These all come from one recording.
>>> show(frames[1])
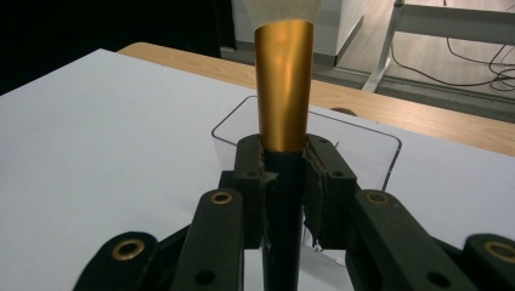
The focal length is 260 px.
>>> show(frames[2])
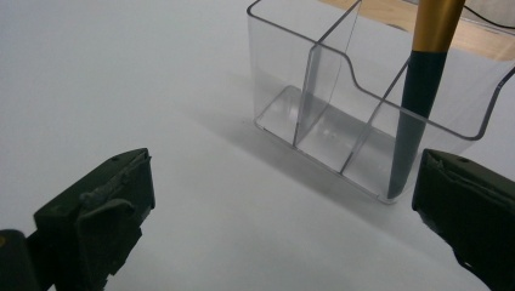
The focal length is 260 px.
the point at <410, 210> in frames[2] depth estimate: 19 centimeters
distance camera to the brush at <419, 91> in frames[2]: 14 centimeters
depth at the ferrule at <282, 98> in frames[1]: 9 centimeters
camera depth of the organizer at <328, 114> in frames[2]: 16 centimeters
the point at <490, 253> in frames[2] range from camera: 6 centimeters
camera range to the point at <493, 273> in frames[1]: 5 centimeters
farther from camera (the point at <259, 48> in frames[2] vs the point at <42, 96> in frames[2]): the point at <42, 96> in frames[2]
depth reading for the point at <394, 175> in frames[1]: 29 centimeters
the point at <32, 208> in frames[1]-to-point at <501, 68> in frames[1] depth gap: 135 centimeters
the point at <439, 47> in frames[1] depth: 188 centimeters
